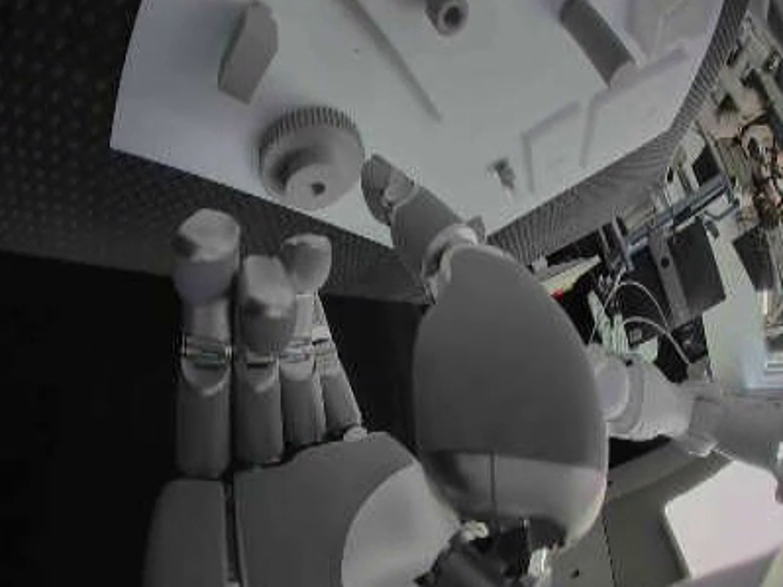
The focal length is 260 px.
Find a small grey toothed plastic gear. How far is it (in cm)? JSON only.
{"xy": [311, 158], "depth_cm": 12.4}
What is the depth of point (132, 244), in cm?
15.3
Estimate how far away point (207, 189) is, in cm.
14.4
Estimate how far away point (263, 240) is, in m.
0.21
